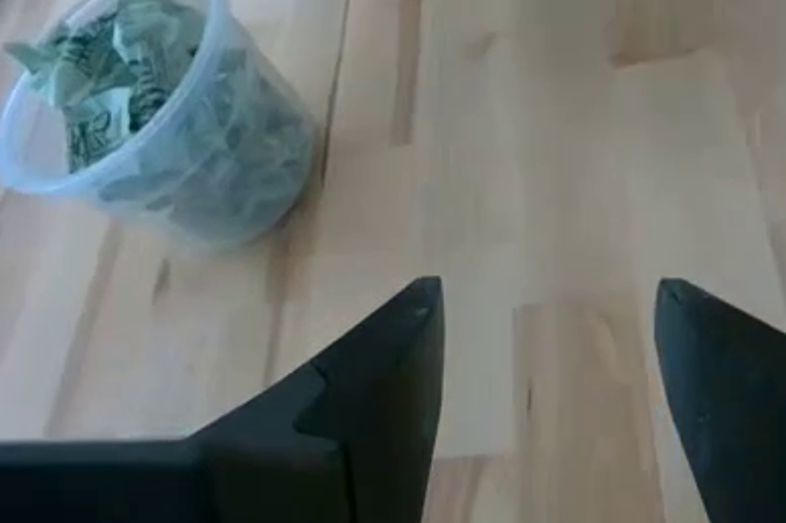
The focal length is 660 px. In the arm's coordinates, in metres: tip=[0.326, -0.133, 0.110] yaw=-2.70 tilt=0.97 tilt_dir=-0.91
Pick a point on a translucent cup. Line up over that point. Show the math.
Translucent cup: at (205, 177)
Going straight down, the gripper lands at: (635, 446)
Gap right in the picture ≈ -0.142 m
Gap up in the picture ≈ 0.095 m
Picture right, in the arm's axes = (cos(yaw), sin(yaw)) = (cos(-2.70), sin(-2.70)) = (-0.904, -0.427)
Picture up, in the arm's axes = (-sin(yaw), cos(yaw)) = (0.427, -0.904)
Move = gap right · picture right + gap up · picture up = -0.142 · (-0.904, -0.427) + 0.095 · (0.427, -0.904) = (0.169, -0.025) m
New position = tip + move = (0.326, -0.133) + (0.169, -0.025) = (0.495, -0.158) m
Distance to move = √(0.169² + (-0.025)²) = 0.171 m
Lined up already (within 0.02 m)? 0.171 ≥ 0.02, so no
